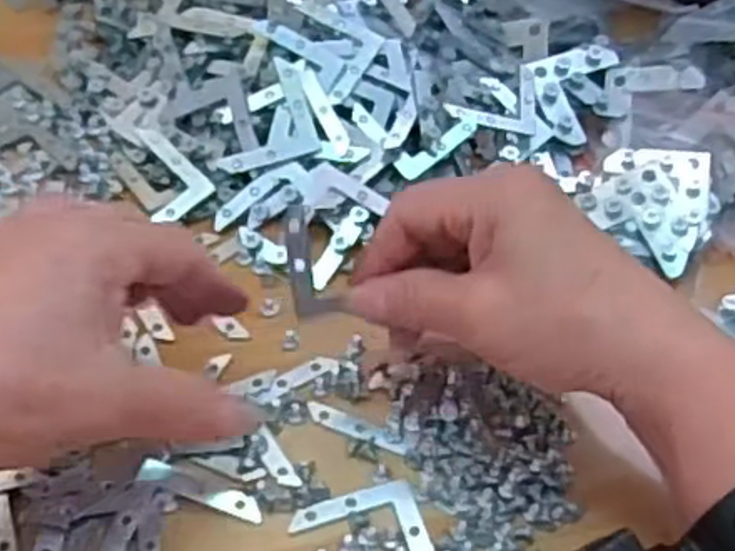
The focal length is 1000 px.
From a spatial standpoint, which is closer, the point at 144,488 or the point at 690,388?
the point at 690,388

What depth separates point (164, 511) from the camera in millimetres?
345

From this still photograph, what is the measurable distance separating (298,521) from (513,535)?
0.07m

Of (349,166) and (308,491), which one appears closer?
(308,491)

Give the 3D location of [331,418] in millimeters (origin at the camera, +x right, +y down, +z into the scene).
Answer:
(-12, 51, 368)

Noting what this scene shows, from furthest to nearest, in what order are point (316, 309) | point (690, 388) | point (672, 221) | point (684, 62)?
point (684, 62) → point (672, 221) → point (316, 309) → point (690, 388)

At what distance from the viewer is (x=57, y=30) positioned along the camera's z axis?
502 millimetres

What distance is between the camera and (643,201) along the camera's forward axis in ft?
1.36

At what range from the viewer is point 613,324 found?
11.56 inches

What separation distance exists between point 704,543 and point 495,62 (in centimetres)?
27.4

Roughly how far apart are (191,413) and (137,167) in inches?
6.54

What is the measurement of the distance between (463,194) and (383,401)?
92mm

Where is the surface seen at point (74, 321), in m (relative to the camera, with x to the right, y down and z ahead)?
(-0.076, 0.012, 0.280)

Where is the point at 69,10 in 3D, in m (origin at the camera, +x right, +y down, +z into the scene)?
(-0.143, -0.129, 0.511)

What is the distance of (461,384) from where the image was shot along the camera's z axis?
37.4cm

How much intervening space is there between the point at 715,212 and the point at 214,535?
0.24 meters

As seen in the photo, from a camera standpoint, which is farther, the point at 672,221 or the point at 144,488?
the point at 672,221

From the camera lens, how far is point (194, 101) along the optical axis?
1.481 ft

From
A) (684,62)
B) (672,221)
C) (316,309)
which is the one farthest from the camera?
(684,62)

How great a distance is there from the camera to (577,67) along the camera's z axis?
1.527 feet

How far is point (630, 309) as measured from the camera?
0.29 metres

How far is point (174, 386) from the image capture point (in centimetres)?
31.1

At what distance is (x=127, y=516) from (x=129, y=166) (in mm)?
162
